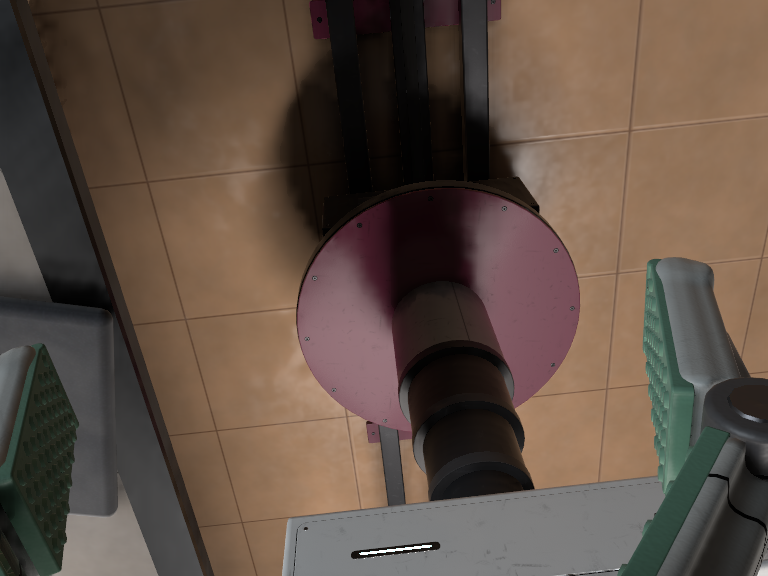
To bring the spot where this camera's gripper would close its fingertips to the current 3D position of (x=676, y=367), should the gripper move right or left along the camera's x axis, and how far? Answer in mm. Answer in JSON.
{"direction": "right", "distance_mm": 58}

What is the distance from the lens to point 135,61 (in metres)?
1.12

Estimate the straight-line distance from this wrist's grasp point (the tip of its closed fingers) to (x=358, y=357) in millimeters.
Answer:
966

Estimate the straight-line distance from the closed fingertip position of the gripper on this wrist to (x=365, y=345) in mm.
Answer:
952

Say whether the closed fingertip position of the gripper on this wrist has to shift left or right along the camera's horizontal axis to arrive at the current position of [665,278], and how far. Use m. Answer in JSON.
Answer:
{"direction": "right", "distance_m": 0.068}

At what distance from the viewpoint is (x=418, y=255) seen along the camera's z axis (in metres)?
1.03

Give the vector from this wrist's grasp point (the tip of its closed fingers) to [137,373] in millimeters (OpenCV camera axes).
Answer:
(-179, 52, 342)

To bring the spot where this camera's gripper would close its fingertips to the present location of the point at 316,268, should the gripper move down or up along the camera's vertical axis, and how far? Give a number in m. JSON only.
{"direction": "up", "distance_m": 0.044}

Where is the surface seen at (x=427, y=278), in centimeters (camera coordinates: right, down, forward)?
(6.9, -1.5, 105.1)

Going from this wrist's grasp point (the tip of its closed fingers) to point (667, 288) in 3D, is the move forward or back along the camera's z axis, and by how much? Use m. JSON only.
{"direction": "back", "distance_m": 0.021}

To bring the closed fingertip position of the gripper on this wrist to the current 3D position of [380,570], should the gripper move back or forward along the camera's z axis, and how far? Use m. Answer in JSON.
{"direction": "forward", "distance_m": 0.351}

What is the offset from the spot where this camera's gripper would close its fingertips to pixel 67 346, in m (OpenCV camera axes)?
(-0.213, 0.028, 0.302)

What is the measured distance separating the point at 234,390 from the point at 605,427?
34.25 inches

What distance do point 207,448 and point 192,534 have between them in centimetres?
98.4

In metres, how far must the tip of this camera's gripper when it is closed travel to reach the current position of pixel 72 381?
0.39

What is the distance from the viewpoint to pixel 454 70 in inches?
45.36

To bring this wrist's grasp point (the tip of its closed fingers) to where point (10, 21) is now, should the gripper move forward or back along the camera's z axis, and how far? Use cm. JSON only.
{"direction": "forward", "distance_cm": 21.9}

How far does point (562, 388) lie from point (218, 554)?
0.97 meters

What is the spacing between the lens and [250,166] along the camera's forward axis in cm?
121.5

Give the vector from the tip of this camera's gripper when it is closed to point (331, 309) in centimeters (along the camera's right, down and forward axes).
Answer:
(-7.7, 2.2, 91.2)
